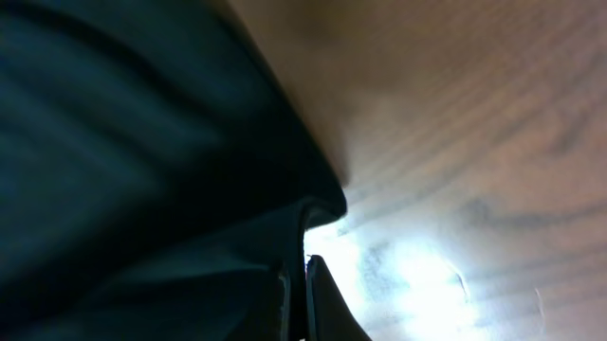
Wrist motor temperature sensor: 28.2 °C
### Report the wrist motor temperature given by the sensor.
28.2 °C

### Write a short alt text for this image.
Blurry close-up from a gripper camera of dark fabric on a shiny wooden surface.

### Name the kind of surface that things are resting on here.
It is a brown, wood-grained surface with a glossy finish.

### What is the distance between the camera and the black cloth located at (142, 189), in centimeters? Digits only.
20.6

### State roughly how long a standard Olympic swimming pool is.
A standard Olympic swimming pool is 50 metres long.

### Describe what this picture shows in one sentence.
A blurry close-up shows dark, bluish-black fabric with a folded edge on a brown wood-grained surface, with a bright patch of reflected light and dark gripper tips at the bottom edge.

